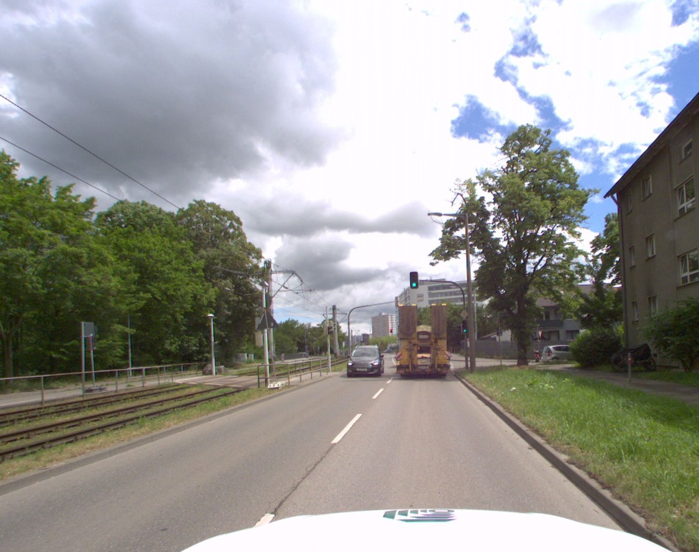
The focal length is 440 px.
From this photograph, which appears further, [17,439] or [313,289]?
[313,289]

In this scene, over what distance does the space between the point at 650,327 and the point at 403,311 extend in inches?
396

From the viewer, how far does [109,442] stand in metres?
7.47

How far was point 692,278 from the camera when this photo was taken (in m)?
15.4

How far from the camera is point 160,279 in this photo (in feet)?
122

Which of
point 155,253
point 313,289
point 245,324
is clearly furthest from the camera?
point 245,324

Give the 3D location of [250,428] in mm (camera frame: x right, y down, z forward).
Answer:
(-1895, 2963, 8606)

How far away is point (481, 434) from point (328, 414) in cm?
395

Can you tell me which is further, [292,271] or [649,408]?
[292,271]

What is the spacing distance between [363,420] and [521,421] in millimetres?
3309

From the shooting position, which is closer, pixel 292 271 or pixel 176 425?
pixel 176 425

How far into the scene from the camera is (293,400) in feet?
42.7

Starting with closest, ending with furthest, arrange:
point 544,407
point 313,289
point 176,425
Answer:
point 544,407
point 176,425
point 313,289

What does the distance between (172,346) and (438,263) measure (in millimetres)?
25724

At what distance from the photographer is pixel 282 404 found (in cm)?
1209

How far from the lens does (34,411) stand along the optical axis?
48.4ft

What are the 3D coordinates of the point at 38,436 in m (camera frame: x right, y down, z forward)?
(-6.39, 3.38, 9.76)

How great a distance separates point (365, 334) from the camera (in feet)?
242

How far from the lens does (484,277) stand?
2235cm

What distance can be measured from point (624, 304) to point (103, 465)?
23.8 m

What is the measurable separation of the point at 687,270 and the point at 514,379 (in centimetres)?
895

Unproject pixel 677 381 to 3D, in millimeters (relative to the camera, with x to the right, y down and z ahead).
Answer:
(9674, 2987, 11339)

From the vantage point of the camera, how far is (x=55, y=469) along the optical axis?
578 cm
